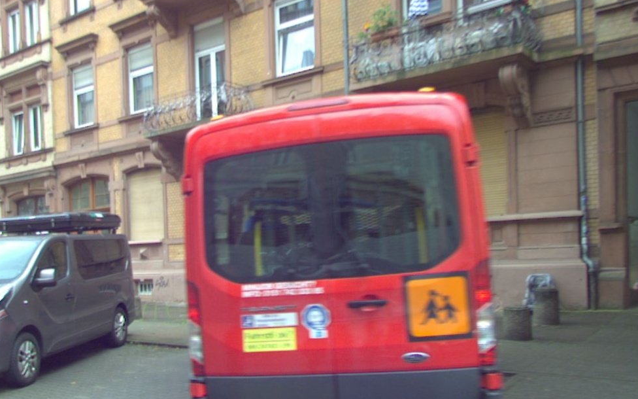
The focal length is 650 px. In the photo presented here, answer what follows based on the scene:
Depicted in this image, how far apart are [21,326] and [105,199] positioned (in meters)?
13.4

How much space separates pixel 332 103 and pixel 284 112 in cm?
30

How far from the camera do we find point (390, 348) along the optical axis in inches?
155

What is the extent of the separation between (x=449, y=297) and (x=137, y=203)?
54.4 feet

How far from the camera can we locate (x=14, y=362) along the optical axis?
24.0 ft

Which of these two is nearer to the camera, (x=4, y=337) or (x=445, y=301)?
(x=445, y=301)

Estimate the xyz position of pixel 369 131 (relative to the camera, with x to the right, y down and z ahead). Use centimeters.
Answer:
(29, -39, 412)

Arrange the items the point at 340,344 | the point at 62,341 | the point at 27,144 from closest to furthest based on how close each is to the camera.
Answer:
the point at 340,344, the point at 62,341, the point at 27,144

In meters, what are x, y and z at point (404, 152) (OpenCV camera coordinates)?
(0.50, -0.27, 4.17)

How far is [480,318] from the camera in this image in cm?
400

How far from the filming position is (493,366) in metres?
3.91

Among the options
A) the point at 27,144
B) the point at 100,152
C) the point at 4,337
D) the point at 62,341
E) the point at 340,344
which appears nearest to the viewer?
the point at 340,344

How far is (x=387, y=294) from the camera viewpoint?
401cm

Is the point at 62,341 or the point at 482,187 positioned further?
the point at 62,341

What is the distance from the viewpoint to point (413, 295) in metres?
4.03

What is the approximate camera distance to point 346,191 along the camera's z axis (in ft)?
13.6

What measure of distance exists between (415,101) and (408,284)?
1084mm

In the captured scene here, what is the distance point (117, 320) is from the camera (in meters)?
10.6

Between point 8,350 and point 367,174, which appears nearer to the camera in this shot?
point 367,174

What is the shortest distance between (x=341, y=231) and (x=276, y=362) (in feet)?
17.2

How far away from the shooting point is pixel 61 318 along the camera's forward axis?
8549mm

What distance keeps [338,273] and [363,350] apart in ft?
1.58

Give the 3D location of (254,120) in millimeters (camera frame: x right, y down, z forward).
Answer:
(-417, -488, 4239)
